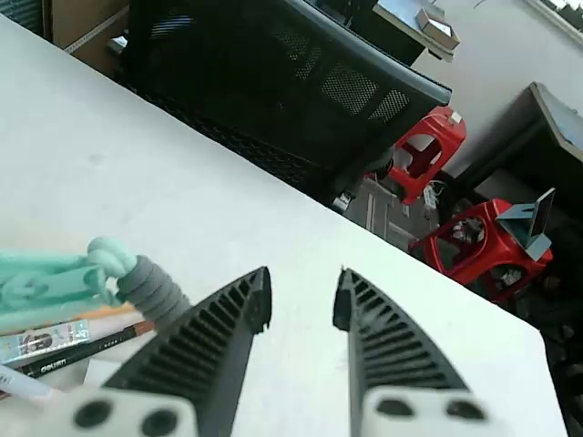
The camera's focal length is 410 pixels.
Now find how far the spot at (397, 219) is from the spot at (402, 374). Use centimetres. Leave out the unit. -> 197.6
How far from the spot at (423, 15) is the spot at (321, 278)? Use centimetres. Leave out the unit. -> 141.9
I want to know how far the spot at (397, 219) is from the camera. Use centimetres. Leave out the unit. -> 201.1
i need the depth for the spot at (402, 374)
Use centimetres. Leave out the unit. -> 8.8
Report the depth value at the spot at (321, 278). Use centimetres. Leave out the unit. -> 46.4
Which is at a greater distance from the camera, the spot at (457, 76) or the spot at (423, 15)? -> spot at (457, 76)
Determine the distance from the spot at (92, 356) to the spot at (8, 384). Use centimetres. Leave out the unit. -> 5.3
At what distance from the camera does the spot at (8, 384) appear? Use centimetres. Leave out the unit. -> 26.4
